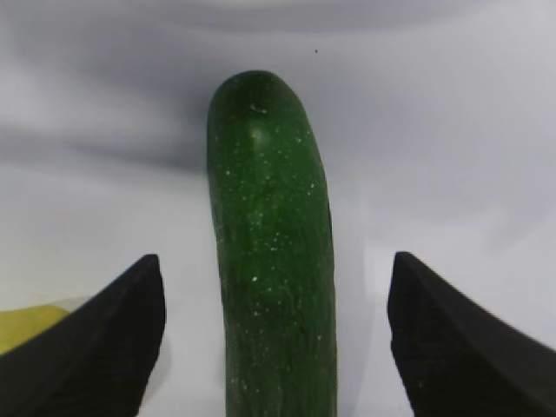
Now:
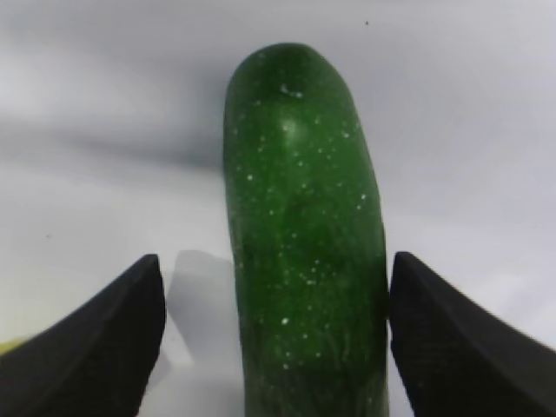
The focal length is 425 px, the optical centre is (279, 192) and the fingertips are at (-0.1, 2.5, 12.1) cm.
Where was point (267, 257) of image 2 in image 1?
[241, 232]
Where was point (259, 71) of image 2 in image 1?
[234, 93]
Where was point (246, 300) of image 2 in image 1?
[225, 270]
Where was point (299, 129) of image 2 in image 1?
[264, 137]
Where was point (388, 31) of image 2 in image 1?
[334, 57]
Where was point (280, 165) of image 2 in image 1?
[250, 163]
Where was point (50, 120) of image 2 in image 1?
[59, 129]
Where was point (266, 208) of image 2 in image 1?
[240, 196]
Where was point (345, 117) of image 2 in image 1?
[298, 127]
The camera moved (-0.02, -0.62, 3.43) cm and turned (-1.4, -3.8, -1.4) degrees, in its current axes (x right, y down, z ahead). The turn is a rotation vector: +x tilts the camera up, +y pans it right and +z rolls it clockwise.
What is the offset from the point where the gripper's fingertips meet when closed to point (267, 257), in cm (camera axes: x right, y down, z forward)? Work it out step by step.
Match in image 1: (241, 232)
Lens distortion: small
Corrected for the turn = (241, 232) rotated by (1.4, 3.8, 1.4) degrees = (268, 221)
Shift in y = 221 - 257 = -36 px
Pixels from centre = 221 - 192 = 29 px
Depth = (focal length · move down - pixels from centre · move ahead) / shift = (425 · (-0.62) - 29 · 3.43) / (-36) = (-263.5 - 99.47) / (-36) = -362.97 / (-36) = 10.1 cm
Right of the camera = (x - centre x) · depth / focal length = (267 - 279) · 10.1 / 425 = -0.3 cm
Down from the camera = (y - centre y) · depth / focal length = (257 - 192) · 10.1 / 425 = 1.5 cm
Offset = (right, down, depth) - fingertips = (-0.3, 1.5, 10.1) - (-0.1, 2.5, 12.1) = (-0.2, -1.0, -2.0) cm
Between the fingers? maybe
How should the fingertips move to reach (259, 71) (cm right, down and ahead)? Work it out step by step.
Match in image 1: (234, 93)
Lens distortion: small
Corrected for the turn = (234, 93) rotated by (1.4, 3.8, 1.4) degrees = (265, 82)
Shift in y = 82 - 71 = 11 px
Pixels from centre = 82 - 192 = -110 px
Depth = (focal length · move down - pixels from centre · move ahead) / shift = (425 · (-0.62) - (-110) · 3.43) / 11 = (-263.5 - (-377.3)) / 11 = 113.8 / 11 = 10.3 cm
Right of the camera = (x - centre x) · depth / focal length = (259 - 279) · 10.3 / 425 = -0.5 cm
Down from the camera = (y - centre y) · depth / focal length = (71 - 192) · 10.3 / 425 = -2.9 cm
Offset = (right, down, depth) - fingertips = (-0.5, -2.9, 10.3) - (-0.1, 2.5, 12.1) = (-0.4, -5.4, -1.8) cm
Between the fingers? no
